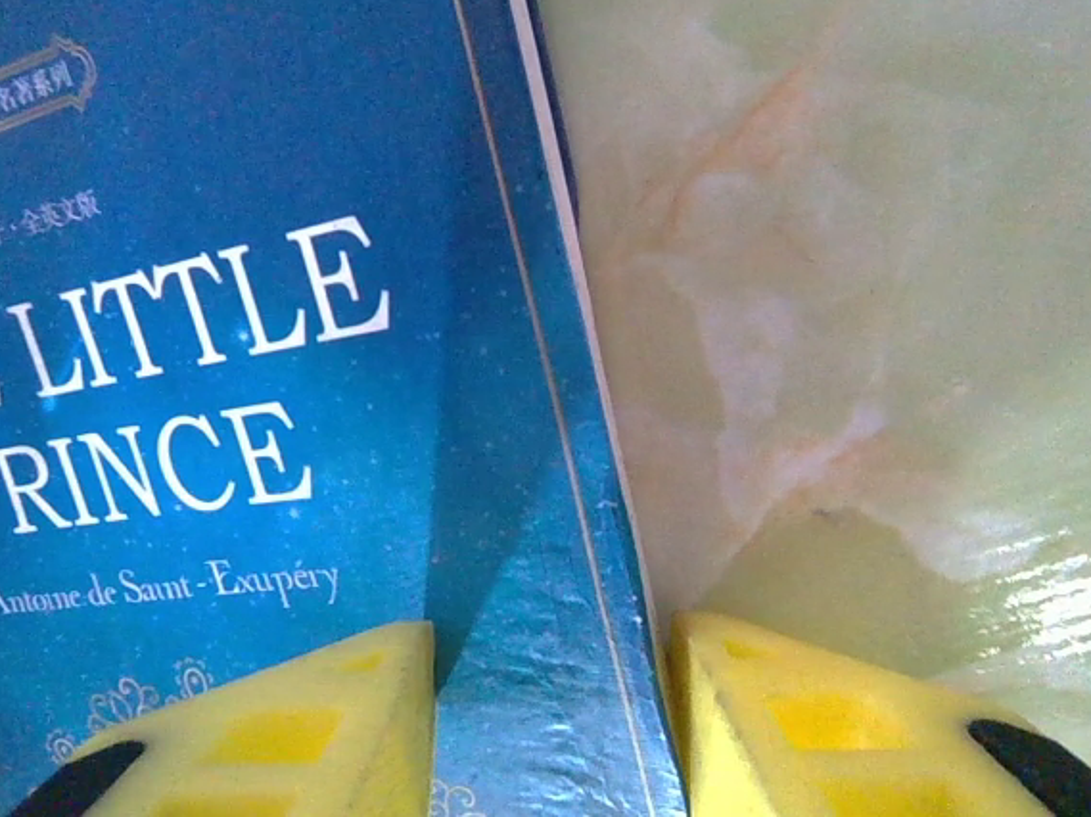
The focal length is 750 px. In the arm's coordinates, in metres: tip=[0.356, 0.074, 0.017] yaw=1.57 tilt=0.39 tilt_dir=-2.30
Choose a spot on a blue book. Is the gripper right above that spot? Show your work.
Blue book: pixel (261, 396)
Where the gripper would land: (552, 650)
Offset right in the picture ≈ -0.033 m
Offset up in the picture ≈ 0.034 m
Picture right, in the arm's axes = (cos(yaw), sin(yaw)) = (cos(1.57), sin(1.57)) = (0.001, 1.000)
Picture up, in the arm's axes = (-sin(yaw), cos(yaw)) = (-1.000, 0.001)
Move = offset right · picture right + offset up · picture up = -0.033 · (0.001, 1.000) + 0.034 · (-1.000, 0.001) = (-0.034, -0.033) m
Target = tip + move = (0.356, 0.074) + (-0.034, -0.033) = (0.322, 0.041) m
Length of the move = √((-0.034)² + (-0.033)²) = 0.047 m
Lined up (within 0.02 m)? 0.047 ≥ 0.02, so no
